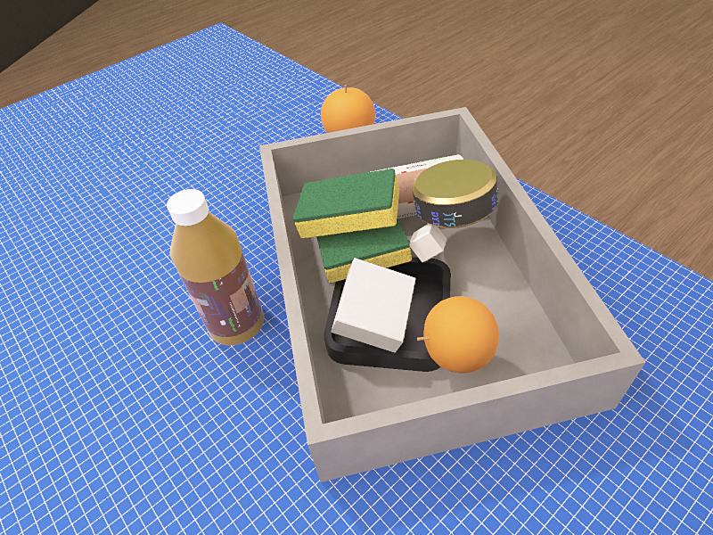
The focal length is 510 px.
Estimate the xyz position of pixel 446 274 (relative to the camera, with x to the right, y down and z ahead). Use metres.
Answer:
(0.092, 0.007, 0.526)

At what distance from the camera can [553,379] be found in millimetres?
384

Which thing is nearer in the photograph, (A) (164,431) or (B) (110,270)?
(A) (164,431)

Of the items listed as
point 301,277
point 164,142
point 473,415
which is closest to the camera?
point 473,415

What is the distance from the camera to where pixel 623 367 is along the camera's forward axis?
15.19 inches

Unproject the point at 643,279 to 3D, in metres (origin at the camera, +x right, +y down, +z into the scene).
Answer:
(0.298, 0.013, 0.534)

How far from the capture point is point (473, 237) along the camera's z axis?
58.8 cm

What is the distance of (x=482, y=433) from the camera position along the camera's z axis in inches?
16.51

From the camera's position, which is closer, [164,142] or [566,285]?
[566,285]

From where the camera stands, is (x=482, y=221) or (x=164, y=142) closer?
(x=482, y=221)

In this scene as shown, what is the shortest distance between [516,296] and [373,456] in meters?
0.228

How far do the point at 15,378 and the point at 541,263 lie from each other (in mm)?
530

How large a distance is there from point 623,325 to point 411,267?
0.703 ft

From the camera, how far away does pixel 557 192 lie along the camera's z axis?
1.742 meters

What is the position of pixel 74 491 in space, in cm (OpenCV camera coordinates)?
(-23.6, 18.7, 42.9)

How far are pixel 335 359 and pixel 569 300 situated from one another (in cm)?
22.0

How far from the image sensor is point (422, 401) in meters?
0.379

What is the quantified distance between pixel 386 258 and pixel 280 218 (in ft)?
0.380

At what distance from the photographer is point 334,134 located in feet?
2.037

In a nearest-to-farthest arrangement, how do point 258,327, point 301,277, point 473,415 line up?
point 473,415 → point 258,327 → point 301,277

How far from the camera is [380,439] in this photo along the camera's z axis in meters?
0.383

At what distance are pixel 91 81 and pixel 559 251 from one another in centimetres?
86.2

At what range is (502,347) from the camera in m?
0.489
